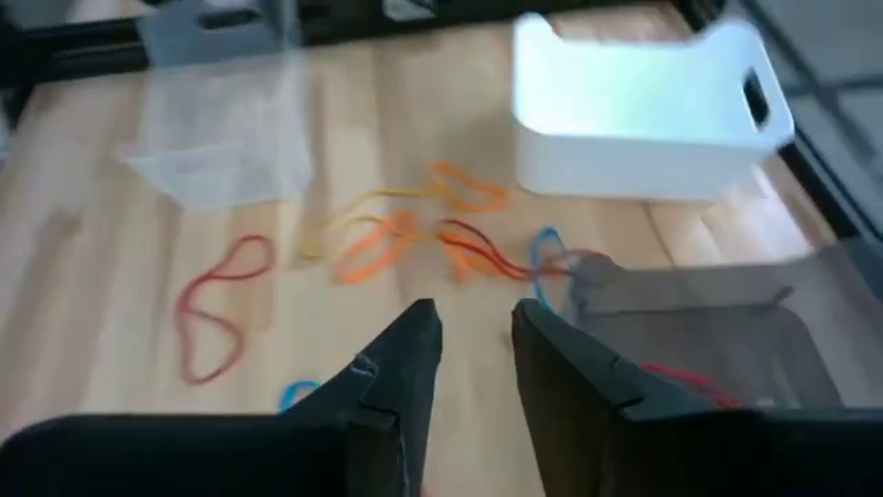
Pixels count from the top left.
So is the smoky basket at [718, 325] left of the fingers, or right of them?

Right.

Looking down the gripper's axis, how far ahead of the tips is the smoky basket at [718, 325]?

0.184 m.

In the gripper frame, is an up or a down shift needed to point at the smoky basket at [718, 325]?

Down.

